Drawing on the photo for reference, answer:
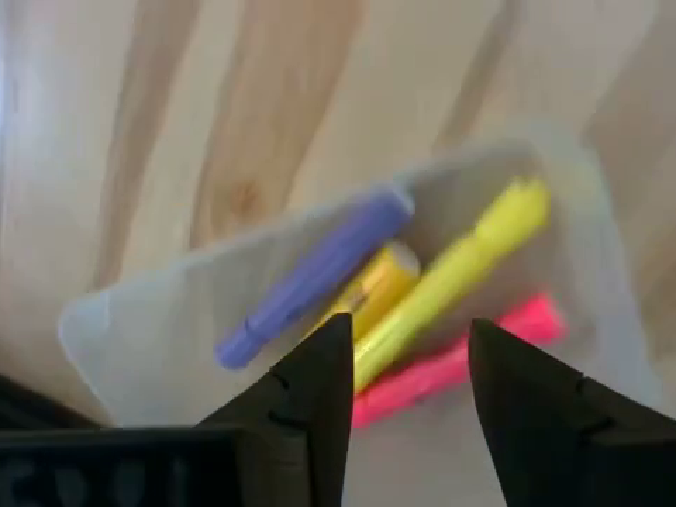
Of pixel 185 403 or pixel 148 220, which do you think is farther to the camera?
pixel 185 403

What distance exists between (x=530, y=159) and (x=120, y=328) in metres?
0.226

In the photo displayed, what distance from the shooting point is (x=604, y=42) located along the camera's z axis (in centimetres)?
15.0

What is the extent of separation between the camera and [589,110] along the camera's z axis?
158 mm

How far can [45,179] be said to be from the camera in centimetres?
23.4

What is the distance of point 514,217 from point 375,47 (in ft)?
0.272

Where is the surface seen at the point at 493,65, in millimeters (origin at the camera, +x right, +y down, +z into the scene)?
(57, -68, 162)

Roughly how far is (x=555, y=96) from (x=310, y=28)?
95 millimetres

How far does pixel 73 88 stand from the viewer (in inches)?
8.31

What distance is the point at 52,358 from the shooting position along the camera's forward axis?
282 mm

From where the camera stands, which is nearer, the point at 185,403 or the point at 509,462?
the point at 509,462

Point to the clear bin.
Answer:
[161,354]

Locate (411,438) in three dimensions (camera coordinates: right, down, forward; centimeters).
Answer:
(3.9, 9.6, 23.4)

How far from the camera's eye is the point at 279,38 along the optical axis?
7.05 inches

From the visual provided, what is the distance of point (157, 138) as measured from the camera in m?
0.209

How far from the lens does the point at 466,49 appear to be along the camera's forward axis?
162mm

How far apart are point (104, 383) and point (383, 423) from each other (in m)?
0.167

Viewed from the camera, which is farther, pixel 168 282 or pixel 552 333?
pixel 168 282
